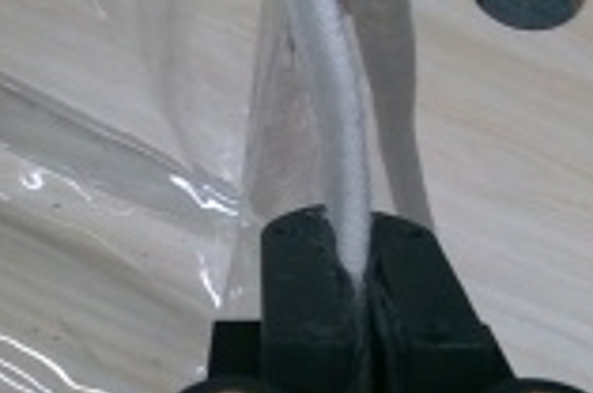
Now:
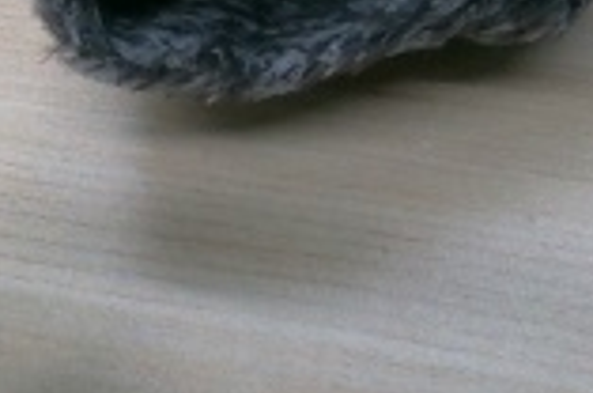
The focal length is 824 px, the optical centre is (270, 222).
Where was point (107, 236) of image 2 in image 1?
out of view
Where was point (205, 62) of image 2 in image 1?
out of view
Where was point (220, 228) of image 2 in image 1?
out of view
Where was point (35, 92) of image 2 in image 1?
out of view
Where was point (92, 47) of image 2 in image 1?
out of view
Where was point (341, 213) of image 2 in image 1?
out of view
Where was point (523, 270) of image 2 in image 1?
out of view
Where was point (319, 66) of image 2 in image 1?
out of view
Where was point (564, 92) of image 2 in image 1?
out of view
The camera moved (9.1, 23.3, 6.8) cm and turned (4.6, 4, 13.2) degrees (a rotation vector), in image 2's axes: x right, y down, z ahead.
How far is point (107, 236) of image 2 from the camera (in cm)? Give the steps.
Match in image 1: out of view, so can't triangulate
Estimated depth ≈ 11.5 cm
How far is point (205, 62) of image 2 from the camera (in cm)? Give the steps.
Match in image 1: out of view, so can't triangulate
Estimated depth ≈ 10.2 cm
